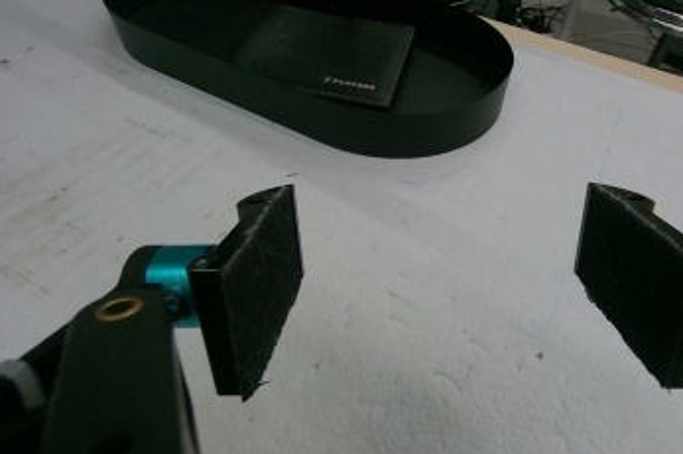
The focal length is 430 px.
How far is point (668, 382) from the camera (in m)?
0.079
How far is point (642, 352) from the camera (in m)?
0.086
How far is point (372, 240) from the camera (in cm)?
20.1
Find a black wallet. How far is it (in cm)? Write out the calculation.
Location: (331, 54)
Edges: (246, 37), (402, 68)
Apparent size = sqrt((402 - 246)^2 + (68 - 37)^2) = 159 px
Real size: about 10.8 cm
Depth = focal length * real size / apparent size = 430 * 10.8 / 159 = 29.2 cm
